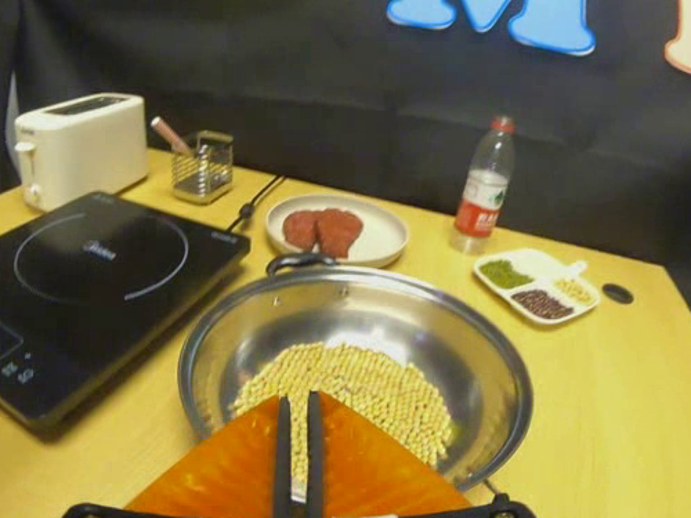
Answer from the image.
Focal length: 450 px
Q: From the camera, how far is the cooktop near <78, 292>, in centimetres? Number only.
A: 35.3
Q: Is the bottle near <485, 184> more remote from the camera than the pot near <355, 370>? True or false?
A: True
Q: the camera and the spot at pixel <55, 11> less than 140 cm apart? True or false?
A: True
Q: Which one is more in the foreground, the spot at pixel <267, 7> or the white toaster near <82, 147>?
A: white toaster near <82, 147>
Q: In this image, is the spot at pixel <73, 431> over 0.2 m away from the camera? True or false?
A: True
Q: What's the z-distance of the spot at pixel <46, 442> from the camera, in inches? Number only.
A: 10.2
